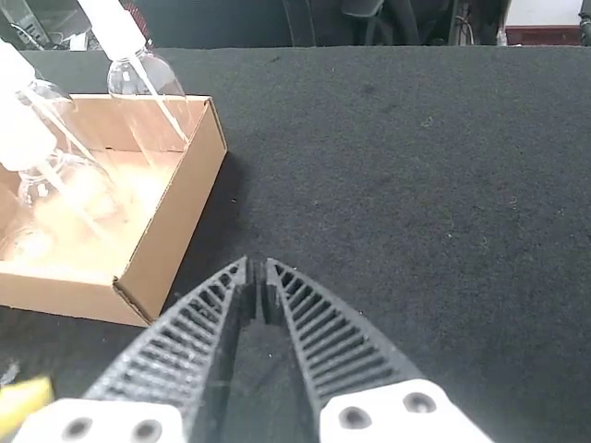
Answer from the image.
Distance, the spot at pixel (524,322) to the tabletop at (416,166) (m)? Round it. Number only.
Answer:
0.12
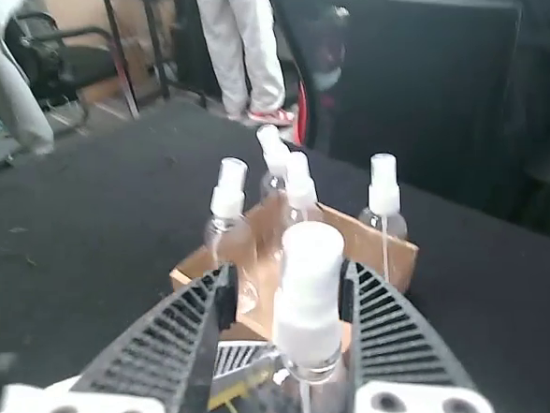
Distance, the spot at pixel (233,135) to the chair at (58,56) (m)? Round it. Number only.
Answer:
1.33
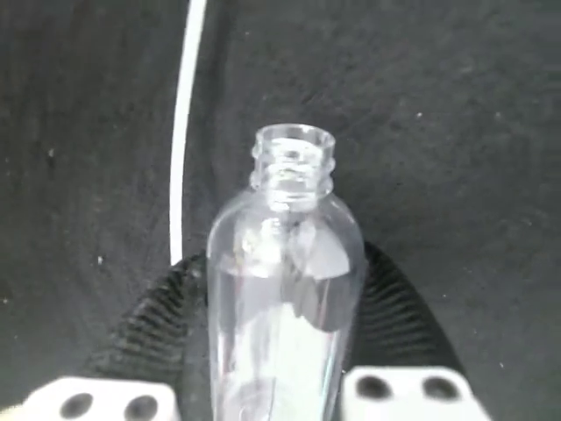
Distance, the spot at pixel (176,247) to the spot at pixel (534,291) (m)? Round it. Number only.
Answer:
0.12
